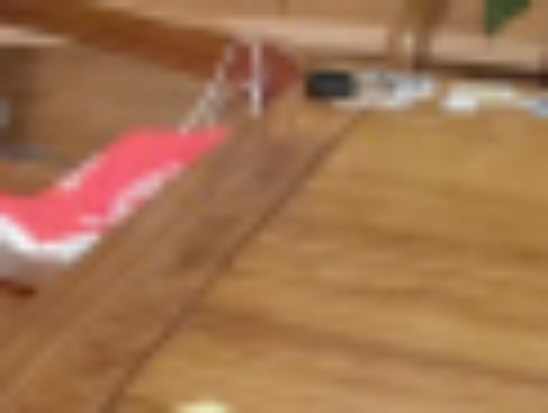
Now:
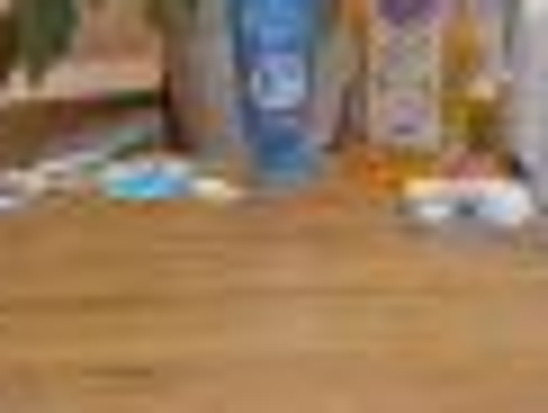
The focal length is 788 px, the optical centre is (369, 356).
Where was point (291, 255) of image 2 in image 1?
out of view
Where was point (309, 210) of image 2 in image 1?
out of view
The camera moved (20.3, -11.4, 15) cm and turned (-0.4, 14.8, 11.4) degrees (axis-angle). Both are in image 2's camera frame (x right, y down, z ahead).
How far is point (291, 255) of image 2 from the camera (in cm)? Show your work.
Same point in image 1: out of view, so can't triangulate
Estimated depth ≈ 42.7 cm
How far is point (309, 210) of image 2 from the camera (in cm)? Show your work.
Same point in image 1: out of view, so can't triangulate
Estimated depth ≈ 47.7 cm
